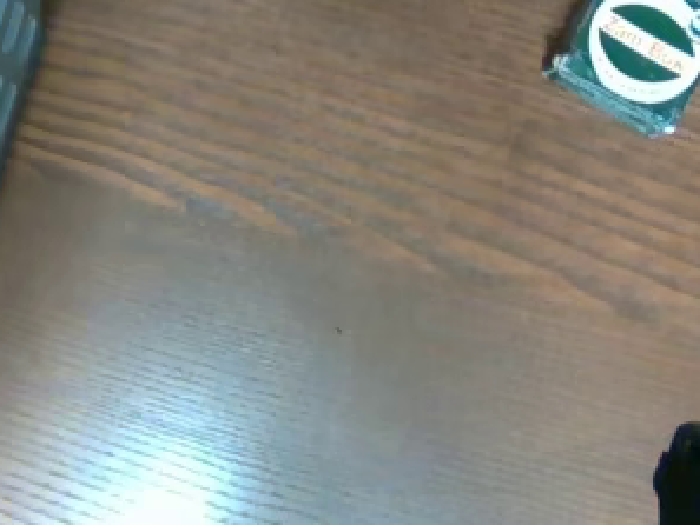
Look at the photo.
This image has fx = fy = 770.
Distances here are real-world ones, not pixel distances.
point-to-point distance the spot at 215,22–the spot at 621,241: 0.23 m
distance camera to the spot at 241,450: 0.38 m
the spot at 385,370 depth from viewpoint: 0.39 m
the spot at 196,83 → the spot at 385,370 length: 0.17 m
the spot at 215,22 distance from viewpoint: 0.37 m
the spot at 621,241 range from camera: 0.39 m
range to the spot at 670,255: 0.39 m
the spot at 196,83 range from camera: 0.37 m
